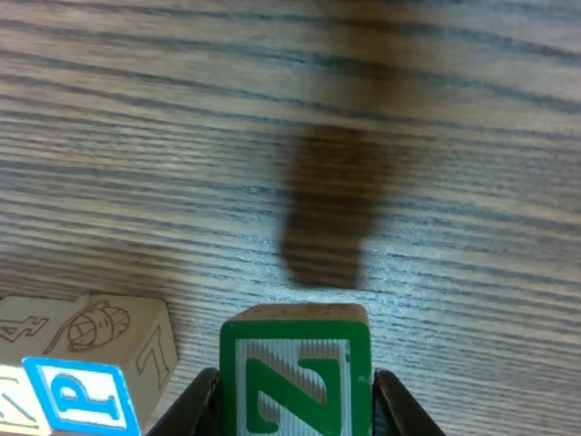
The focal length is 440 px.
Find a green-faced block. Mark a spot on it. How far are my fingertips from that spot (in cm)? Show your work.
Where the fingertips would meet: at (295, 394), depth ≈ 9.5 cm
Green-faced block: at (295, 349), depth ≈ 8.5 cm
Ahead = object depth − fingertip depth = 8.5 − 9.5 = -1.0 cm
Right of the fingertips ≈ 0.0 cm
Down from the fingertips ≈ -1.3 cm
Total distance = √(ahead² + right² + down²) = √((-1.0)² + 0.0² + (-1.3)²) = 1.6 cm
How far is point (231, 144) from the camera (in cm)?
11.2
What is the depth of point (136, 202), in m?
0.124
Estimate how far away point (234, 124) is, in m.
0.109
